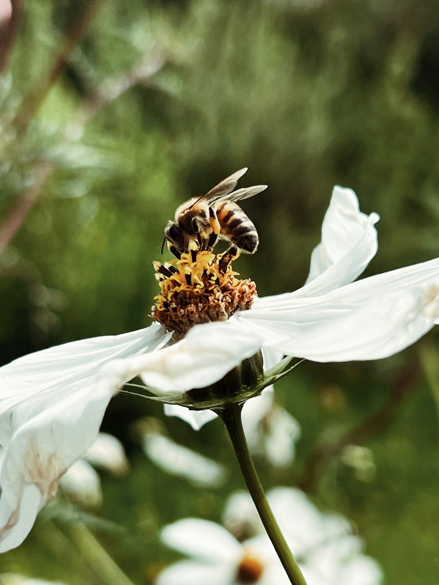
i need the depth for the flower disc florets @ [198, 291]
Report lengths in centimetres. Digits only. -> 11.5
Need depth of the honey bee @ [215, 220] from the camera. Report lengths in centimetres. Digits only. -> 13.0
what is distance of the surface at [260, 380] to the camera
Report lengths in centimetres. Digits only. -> 9.8
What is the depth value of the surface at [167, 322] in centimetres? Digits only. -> 11.3
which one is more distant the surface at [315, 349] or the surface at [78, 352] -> surface at [78, 352]
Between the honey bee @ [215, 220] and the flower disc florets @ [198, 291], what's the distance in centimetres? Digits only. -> 1.7
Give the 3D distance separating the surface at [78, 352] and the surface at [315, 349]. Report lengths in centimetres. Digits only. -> 3.7
